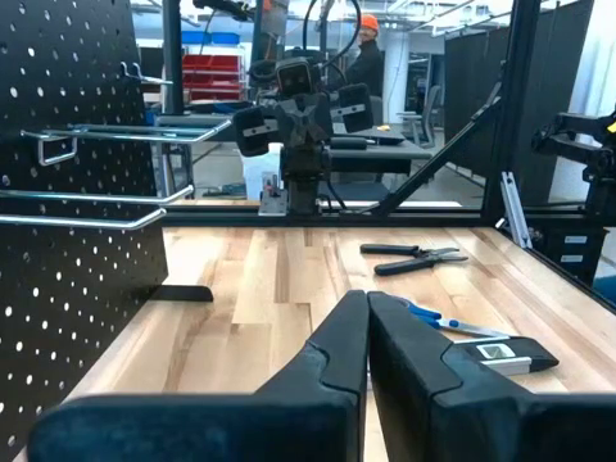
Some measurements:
So which is further, pixel (270, 199) or pixel (67, 249)? Pixel (270, 199), it's more distant.
So which is further, pixel (104, 216) or pixel (239, 239)? Pixel (239, 239), it's more distant.
So which is further, pixel (279, 356) or pixel (564, 96)? Pixel (564, 96), it's more distant.
Looking at this photo, what's the depth of pixel (555, 326)? Roughly 45.6 cm from the viewpoint.
How far is pixel (239, 239) away from pixel (67, 249)? About 38.5 cm apart.
